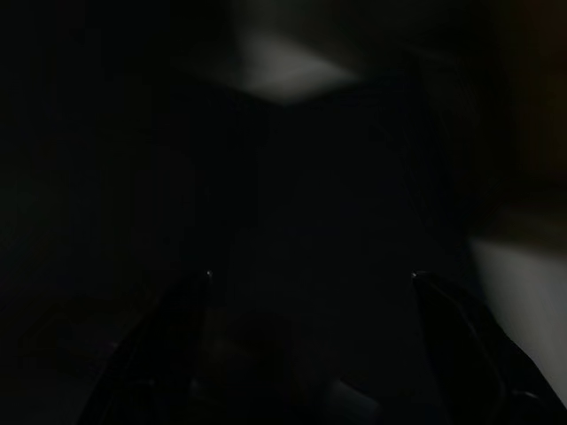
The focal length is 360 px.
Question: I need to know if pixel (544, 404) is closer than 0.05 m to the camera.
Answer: No

